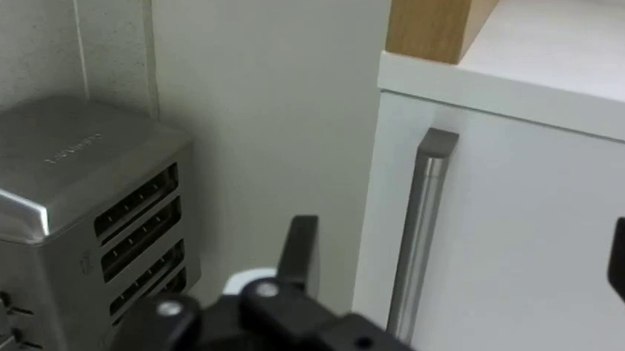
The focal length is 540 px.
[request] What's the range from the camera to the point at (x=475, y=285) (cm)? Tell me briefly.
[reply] From the lens, the point at (x=475, y=285) is about 31.1 centimetres away.
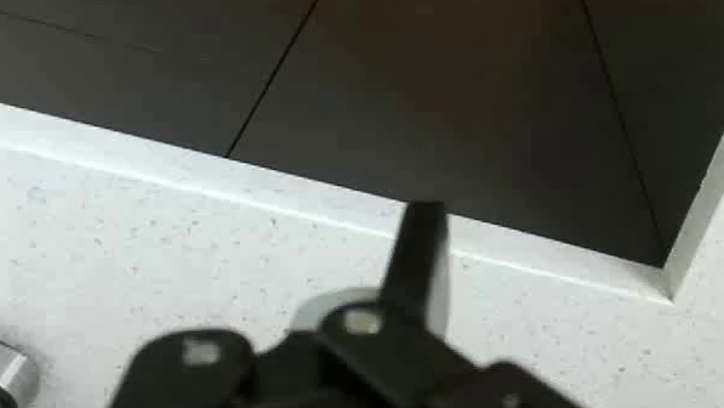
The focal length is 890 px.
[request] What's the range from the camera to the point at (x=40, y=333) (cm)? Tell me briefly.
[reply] From the lens, the point at (x=40, y=333) is about 54.7 centimetres away.
